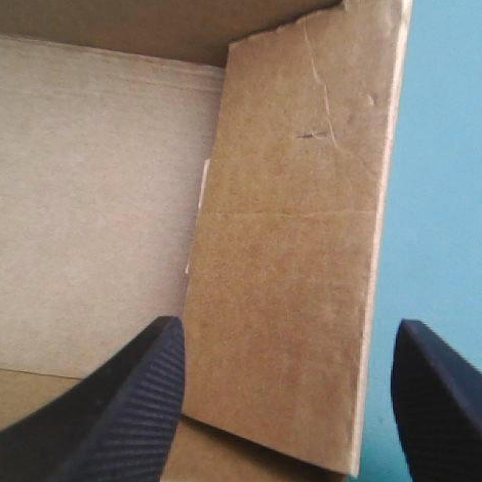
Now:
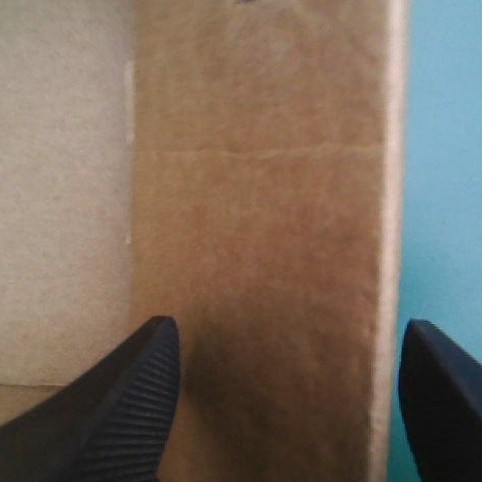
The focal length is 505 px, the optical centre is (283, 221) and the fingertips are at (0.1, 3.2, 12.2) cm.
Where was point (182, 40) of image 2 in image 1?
[254, 151]
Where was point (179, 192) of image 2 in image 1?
[240, 237]
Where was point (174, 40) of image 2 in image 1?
[248, 151]
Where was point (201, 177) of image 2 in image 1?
[259, 228]
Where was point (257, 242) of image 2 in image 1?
[299, 260]
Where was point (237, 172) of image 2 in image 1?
[287, 224]
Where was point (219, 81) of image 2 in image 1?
[280, 176]
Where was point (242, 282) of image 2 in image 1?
[287, 282]
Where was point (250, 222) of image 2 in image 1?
[295, 250]
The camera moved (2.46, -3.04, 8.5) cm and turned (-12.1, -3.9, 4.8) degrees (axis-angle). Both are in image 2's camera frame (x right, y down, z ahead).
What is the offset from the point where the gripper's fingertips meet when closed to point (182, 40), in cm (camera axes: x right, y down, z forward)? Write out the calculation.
Match in image 1: (254, 151)
Lens distortion: small
Corrected for the turn = (254, 151) rotated by (12.1, 3.9, -4.8) degrees = (277, 39)
Parallax in x = 277 − 182 = 95 px
Pixels from centre = 277 − 283 = -6 px
Depth = (focal length × move right − pixels from centre × move ahead) ÷ parallax = (505 × 2.46 − (-6) × 8.5) ÷ 95 = (1242.3 − (-51)) ÷ 95 = 1293.3 ÷ 95 = 13.6 cm
Right of the camera = (x − centre x) × depth ÷ focal length = (182 − 283) × 13.6 ÷ 505 = -2.7 cm
Down from the camera = (y − centre y) × depth ÷ focal length = (40 − 221) × 13.6 ÷ 505 = -4.9 cm
From the fingertips = (right, down, depth) − fingertips = (-2.7, -4.9, 13.6) − (0.1, 3.2, 12.2) = (-2.8, -8.1, 1.4) cm
Would the fingertips close on that exact spot? no
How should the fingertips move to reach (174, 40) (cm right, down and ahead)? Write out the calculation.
Match in image 1: (248, 151)
Lens distortion: small
Corrected for the turn = (248, 151) rotated by (12.1, 3.9, -4.8) degrees = (271, 40)
Parallax in x = 271 − 174 = 97 px
Pixels from centre = 271 − 283 = -12 px
Depth = (focal length × move right − pixels from centre × move ahead) ÷ parallax = (505 × 2.46 − (-12) × 8.5) ÷ 97 = (1242.3 − (-102)) ÷ 97 = 1344.3 ÷ 97 = 13.9 cm
Right of the camera = (x − centre x) × depth ÷ focal length = (174 − 283) × 13.9 ÷ 505 = -3.0 cm
Down from the camera = (y − centre y) × depth ÷ focal length = (40 − 221) × 13.9 ÷ 505 = -5.0 cm
From the fingertips = (right, down, depth) − fingertips = (-3.0, -5.0, 13.9) − (0.1, 3.2, 12.2) = (-3.1, -8.2, 1.7) cm
Would the fingertips close on that exact spot? no
